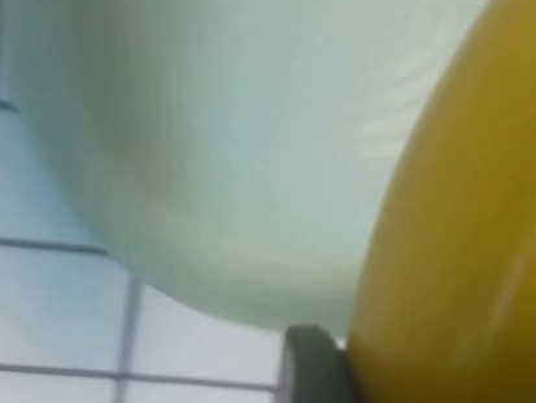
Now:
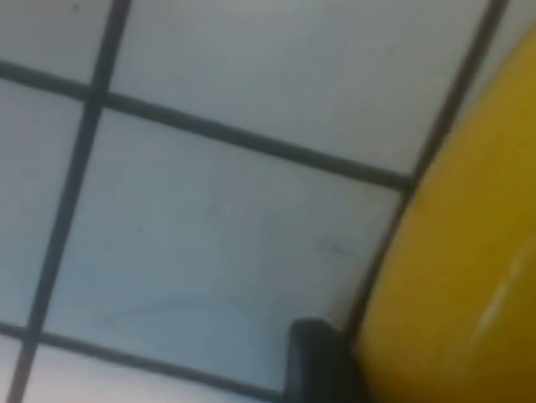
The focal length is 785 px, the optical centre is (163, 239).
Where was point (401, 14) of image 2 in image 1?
out of view
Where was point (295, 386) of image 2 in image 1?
on the gripper
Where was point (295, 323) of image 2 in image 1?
on the gripper
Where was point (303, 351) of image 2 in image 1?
on the gripper
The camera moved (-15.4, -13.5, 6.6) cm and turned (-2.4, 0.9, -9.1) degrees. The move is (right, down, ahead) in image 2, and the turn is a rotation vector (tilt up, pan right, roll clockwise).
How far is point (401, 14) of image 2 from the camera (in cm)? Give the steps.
In image 1: out of view, so can't triangulate
Estimated depth ≈ 11.0 cm
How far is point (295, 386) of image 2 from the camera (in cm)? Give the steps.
In image 1: it moves with the camera, so can't triangulate
Estimated depth ≈ 9.8 cm
